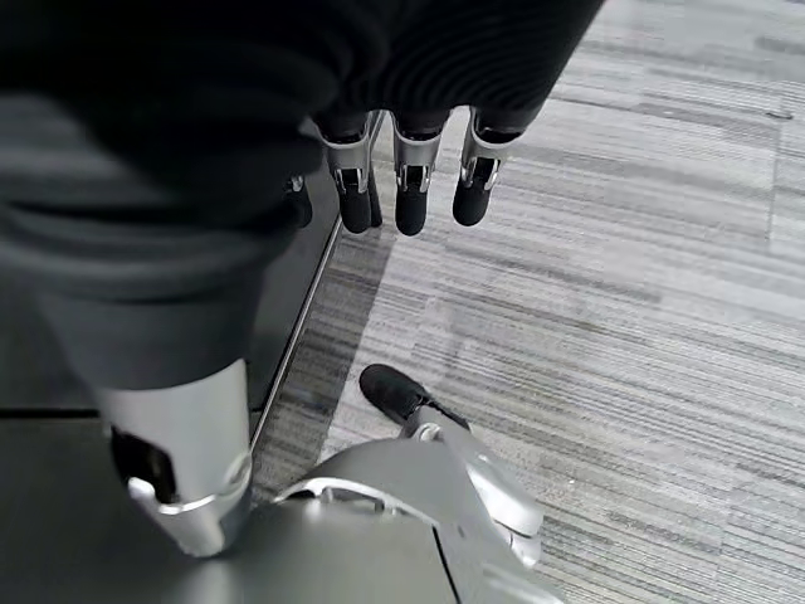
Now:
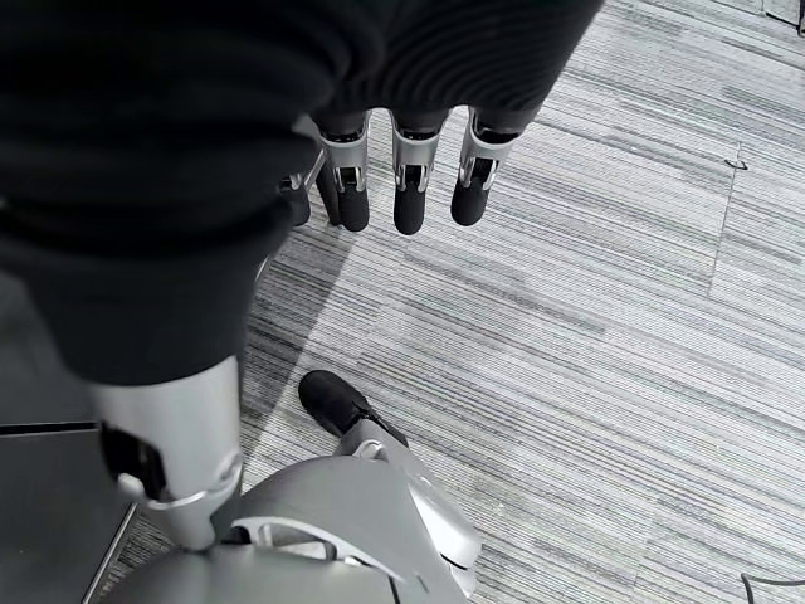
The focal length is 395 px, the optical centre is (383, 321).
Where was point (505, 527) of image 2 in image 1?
[577, 503]
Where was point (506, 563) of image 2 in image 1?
[582, 537]
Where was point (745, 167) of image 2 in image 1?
[790, 117]
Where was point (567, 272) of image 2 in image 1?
[614, 244]
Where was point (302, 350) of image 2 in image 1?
[358, 347]
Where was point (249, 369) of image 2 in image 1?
[312, 368]
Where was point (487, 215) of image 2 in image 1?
[523, 198]
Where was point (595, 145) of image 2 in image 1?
[627, 114]
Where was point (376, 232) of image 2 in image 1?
hidden
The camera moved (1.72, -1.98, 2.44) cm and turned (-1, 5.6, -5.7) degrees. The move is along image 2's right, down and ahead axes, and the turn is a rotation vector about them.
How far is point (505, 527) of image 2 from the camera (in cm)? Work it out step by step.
Match in image 1: (577, 503)
Lens distortion: small
Without the rotation = (577, 503) rotated by (1, -5.6, 5.7) degrees = (512, 503)
Parallax in y = 503 − 527 = -24 px
Pixels from centre = 503 − 321 = 182 px
Depth = (focal length × move down − pixels from centre × move ahead) ÷ parallax = (395 × (-1.98) − 182 × 2.44) ÷ (-24) = (-782.1 − 444.08) ÷ (-24) = -1226.18 ÷ (-24) = 51.1 cm
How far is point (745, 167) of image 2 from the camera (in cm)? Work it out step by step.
Match in image 1: (790, 117)
Lens distortion: small
Without the rotation = (790, 117) rotated by (1, -5.6, 5.7) degrees = (737, 163)
Parallax in x = 737 − 745 = -8 px, too small to triangulate
Depth ≈ 62.6 cm
